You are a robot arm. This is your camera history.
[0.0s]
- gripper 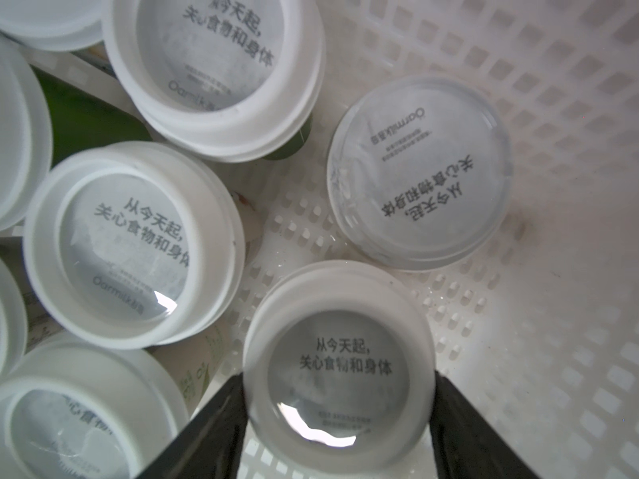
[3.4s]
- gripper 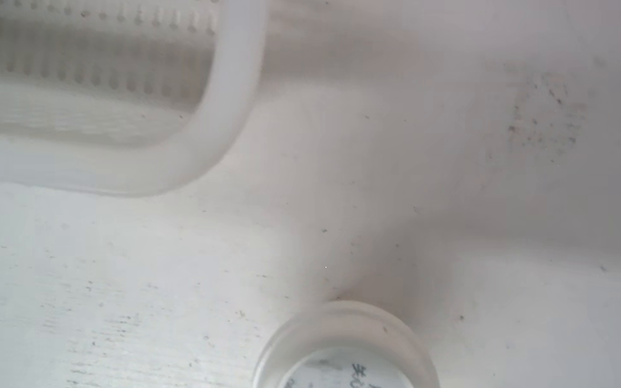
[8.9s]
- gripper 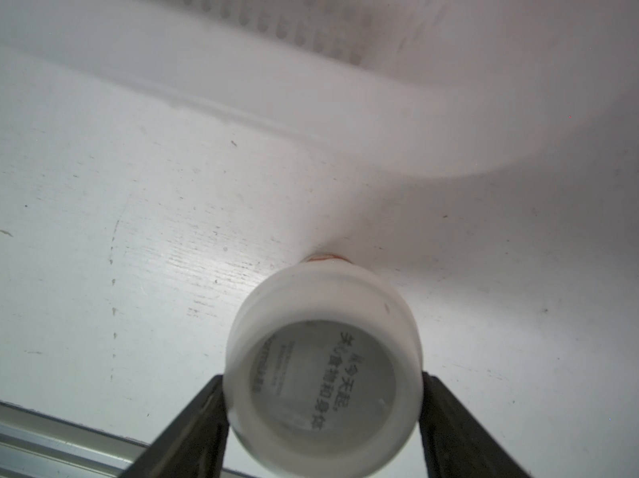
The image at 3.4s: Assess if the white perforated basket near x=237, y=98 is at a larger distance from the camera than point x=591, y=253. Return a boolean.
False
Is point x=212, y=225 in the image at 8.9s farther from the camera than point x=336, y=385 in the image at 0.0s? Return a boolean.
True
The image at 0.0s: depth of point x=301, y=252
16.9 cm.
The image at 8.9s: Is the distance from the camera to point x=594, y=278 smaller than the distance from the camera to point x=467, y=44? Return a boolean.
False
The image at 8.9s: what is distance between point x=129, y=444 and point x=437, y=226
24.8 cm.
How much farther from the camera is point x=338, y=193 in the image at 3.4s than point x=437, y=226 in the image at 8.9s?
7.3 cm.
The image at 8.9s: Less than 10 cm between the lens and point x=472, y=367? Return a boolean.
False
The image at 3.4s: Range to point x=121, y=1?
23.2 cm.
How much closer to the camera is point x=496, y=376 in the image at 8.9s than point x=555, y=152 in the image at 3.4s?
5.3 cm.
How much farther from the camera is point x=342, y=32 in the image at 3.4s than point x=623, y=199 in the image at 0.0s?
11.2 cm.
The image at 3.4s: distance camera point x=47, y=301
22.9 cm.
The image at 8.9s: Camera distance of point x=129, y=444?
18.9 cm.
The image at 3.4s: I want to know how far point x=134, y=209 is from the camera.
22.9 cm.
